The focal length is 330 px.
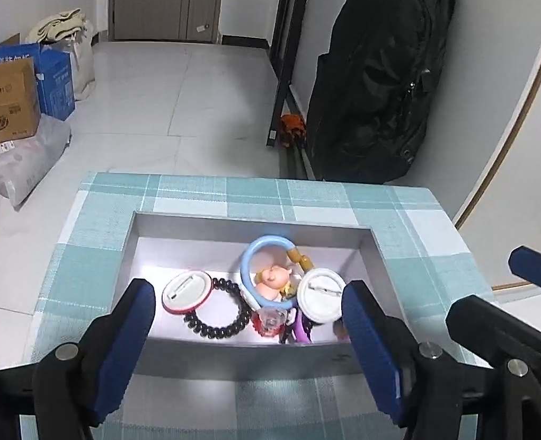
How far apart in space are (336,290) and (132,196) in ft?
0.707

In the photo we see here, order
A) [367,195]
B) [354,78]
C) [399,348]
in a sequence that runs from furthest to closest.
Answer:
[354,78]
[367,195]
[399,348]

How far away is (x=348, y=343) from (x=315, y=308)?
0.199 ft

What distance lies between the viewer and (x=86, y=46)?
3.756ft

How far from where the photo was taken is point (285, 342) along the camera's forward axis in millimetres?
229

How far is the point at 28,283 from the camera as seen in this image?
615 millimetres

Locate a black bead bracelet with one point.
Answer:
[218,310]

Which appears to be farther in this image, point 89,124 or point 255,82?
point 255,82

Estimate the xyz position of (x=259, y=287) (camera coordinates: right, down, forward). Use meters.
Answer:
(-0.008, 0.052, 0.251)

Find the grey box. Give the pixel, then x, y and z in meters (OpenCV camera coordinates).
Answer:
(247, 355), at (-0.012, 0.075, 0.169)

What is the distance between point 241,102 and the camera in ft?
4.792

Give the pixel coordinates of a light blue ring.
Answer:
(256, 262)

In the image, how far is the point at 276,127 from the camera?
112.3 centimetres

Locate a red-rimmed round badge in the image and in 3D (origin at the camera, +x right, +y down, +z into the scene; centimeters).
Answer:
(187, 293), at (-6.3, 5.7, 24.1)

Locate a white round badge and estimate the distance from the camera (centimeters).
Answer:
(319, 295), 23.8 centimeters

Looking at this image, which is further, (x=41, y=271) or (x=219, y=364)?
(x=41, y=271)

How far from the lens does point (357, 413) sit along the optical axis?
196 millimetres

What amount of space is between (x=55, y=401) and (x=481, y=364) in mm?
312

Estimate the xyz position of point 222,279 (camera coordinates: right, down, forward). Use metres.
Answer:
(-0.038, 0.047, 0.254)

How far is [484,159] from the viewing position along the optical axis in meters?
0.401

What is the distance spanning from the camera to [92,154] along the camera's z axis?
0.995 metres

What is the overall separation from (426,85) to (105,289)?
50.7cm
